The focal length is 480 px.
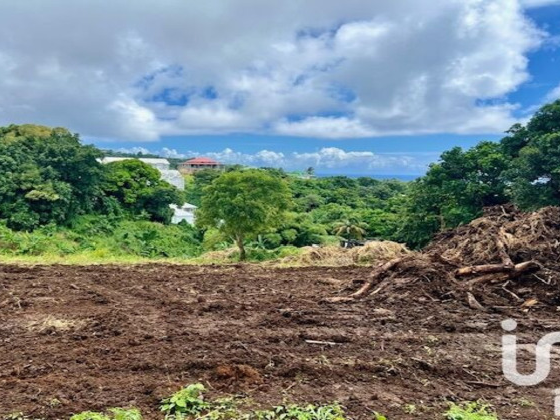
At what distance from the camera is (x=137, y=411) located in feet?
10.4

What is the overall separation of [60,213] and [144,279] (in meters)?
20.9

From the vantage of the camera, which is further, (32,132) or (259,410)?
(32,132)

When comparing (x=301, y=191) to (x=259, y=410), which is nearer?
(x=259, y=410)

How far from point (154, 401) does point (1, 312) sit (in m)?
3.19

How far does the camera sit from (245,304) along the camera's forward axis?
5998 mm

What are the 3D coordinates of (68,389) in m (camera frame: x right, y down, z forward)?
(-1.58, 1.34, 3.54)

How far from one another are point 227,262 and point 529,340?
655cm

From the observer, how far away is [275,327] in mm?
5112

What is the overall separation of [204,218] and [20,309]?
10730 mm

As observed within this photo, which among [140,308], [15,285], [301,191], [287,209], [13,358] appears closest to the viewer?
[13,358]

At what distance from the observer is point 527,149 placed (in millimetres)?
17051

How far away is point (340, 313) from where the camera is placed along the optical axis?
5679 millimetres

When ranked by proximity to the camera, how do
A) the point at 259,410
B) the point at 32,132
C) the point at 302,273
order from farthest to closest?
the point at 32,132
the point at 302,273
the point at 259,410

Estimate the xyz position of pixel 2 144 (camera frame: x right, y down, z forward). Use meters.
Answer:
(-15.96, -3.76, 27.08)

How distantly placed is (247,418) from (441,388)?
1.55 metres

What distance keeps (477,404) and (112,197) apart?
33054 mm

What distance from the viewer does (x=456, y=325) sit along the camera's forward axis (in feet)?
17.1

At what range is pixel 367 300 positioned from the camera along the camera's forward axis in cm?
620

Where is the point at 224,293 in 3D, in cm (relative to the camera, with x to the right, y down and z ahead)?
(-78, 117, 673)

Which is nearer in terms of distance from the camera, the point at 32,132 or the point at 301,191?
the point at 32,132

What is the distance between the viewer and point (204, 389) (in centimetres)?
359

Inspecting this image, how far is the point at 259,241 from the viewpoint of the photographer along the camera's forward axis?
57.2 feet
